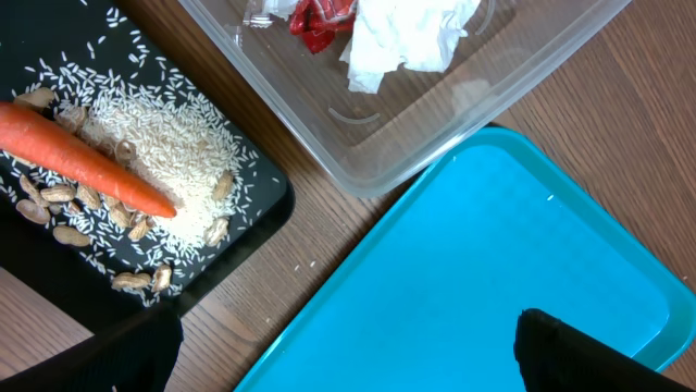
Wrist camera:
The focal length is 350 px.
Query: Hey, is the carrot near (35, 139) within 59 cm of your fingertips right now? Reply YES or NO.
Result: YES
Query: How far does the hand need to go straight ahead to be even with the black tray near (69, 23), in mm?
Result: 192 mm
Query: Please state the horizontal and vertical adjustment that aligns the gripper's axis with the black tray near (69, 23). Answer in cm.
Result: left 18.9 cm, then up 7.3 cm
